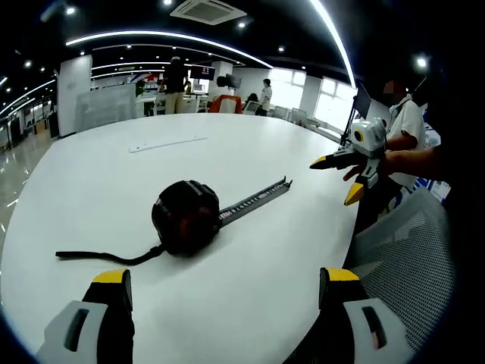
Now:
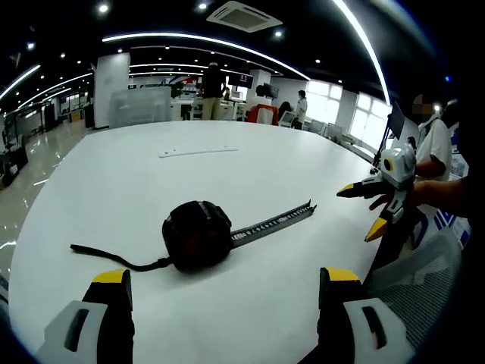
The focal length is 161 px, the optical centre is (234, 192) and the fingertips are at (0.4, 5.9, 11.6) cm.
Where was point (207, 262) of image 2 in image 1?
[199, 243]
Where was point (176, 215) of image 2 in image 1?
[166, 197]
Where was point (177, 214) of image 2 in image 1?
[167, 196]
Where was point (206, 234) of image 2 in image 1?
[197, 212]
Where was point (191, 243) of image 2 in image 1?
[184, 223]
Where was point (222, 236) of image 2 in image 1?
[212, 213]
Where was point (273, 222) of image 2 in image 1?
[255, 199]
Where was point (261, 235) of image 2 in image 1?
[244, 212]
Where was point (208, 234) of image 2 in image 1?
[200, 212]
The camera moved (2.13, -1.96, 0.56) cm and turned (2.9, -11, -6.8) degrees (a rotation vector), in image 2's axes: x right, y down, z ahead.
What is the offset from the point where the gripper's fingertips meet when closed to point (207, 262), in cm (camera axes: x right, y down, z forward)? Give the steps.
Same point in image 1: (199, 243)
Lens distortion: small
With the camera's turn undone = (199, 243) rotated by (-2.9, 11, 6.8) degrees = (224, 248)
Shift in x = 224 - 207 = 17 px
Pixels from centre = 224 - 234 = -10 px
Depth = (focal length · move right - pixels from centre · move ahead) / shift = (161 · 2.13 - (-10) · 0.56) / 17 = (342.93 - (-5.6)) / 17 = 348.53 / 17 = 20.5 cm
Right of the camera ≈ -3.8 cm
Down from the camera ≈ 9.6 cm
Offset = (right, down, depth) - fingertips = (-3.8, 9.6, 20.5) - (0.4, 5.9, 11.6) = (-4.2, 3.7, 8.9) cm
Between the fingers? no
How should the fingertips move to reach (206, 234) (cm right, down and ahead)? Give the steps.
Same point in image 1: (197, 212)
Lens distortion: small
With the camera's turn undone = (197, 212) rotated by (-2.9, 11, 6.8) degrees = (226, 217)
Shift in x = 226 - 206 = 20 px
Pixels from centre = 226 - 234 = -8 px
Depth = (focal length · move right - pixels from centre · move ahead) / shift = (161 · 2.13 - (-8) · 0.56) / 20 = (342.93 - (-4.48)) / 20 = 347.41 / 20 = 17.4 cm
Right of the camera ≈ -3.2 cm
Down from the camera ≈ 4.8 cm
Offset = (right, down, depth) - fingertips = (-3.2, 4.8, 17.4) - (0.4, 5.9, 11.6) = (-3.6, -1.1, 5.8) cm
Between the fingers? no
